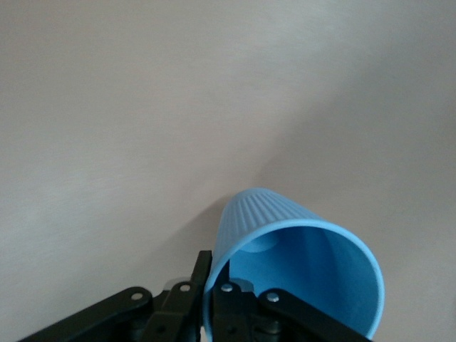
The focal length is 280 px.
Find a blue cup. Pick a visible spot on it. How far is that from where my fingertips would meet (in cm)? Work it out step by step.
Where the fingertips would meet: at (212, 278), depth ≈ 16.4 cm
Blue cup: at (276, 244), depth ≈ 24.3 cm
Forward = object depth - fingertip depth = 24.3 - 16.4 = 7.9 cm
Right of the fingertips ≈ 5.1 cm
Down from the fingertips ≈ -0.1 cm
Straight-line distance = sqrt(forward^2 + right^2 + down^2) = sqrt(7.9^2 + 5.1^2 + (-0.1)^2) = 9.4 cm
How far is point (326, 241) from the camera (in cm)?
18.9
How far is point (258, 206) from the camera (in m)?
0.188
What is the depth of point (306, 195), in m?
0.279
